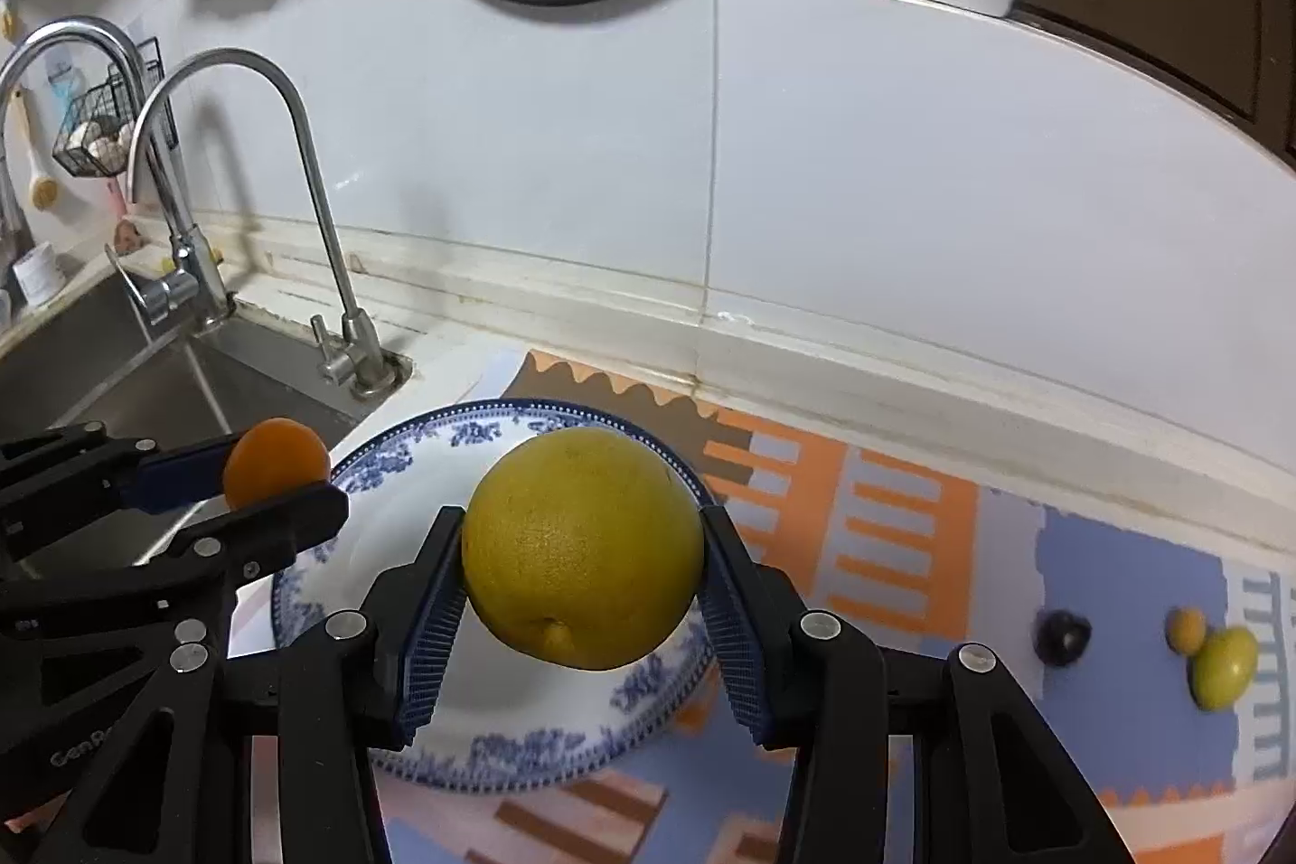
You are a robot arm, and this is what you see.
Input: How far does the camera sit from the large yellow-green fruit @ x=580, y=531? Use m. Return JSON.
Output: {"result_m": 0.09}
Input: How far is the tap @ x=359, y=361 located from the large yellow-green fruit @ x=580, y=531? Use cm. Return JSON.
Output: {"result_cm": 33}
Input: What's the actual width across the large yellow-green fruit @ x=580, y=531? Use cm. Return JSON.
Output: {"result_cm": 5}
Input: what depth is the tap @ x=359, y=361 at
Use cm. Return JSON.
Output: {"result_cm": 37}
